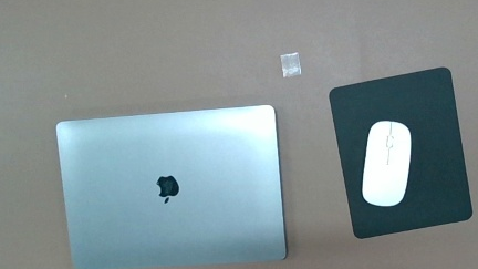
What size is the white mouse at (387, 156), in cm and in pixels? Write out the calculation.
Physical span ≈ 11.5 cm
Edges: (381, 206), (392, 122)
Span in pixels = √((392 − 381)² + (206 − 122)²) = 85 px
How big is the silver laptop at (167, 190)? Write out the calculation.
Physical span ≈ 30.3 cm
Edges: (64, 199), (280, 181)
Span in pixels = √((280 − 64)² + (199 − 181)²) = 217 px
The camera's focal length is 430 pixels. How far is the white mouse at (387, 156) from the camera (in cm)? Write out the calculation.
Distance from the camera = focal length × physical span ÷ span in pixels = 430 × 11.5 ÷ 85 = 58.2 cm
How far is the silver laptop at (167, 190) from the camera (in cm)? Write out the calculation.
Distance from the camera = focal length × physical span ÷ span in pixels = 430 × 30.3 ÷ 217 = 60.0 cm
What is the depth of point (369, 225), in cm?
58.7
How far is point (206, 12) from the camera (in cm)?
57.0
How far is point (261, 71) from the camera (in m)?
0.574
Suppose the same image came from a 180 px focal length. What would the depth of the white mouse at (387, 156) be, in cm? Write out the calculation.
Distance from the camera = focal length × physical span ÷ span in pixels = 180 × 11.5 ÷ 85 = 24.4 cm
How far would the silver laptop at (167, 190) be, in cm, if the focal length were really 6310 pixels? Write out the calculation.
Distance from the camera = focal length × physical span ÷ span in pixels = 6310 × 30.3 ÷ 217 = 881.1 cm
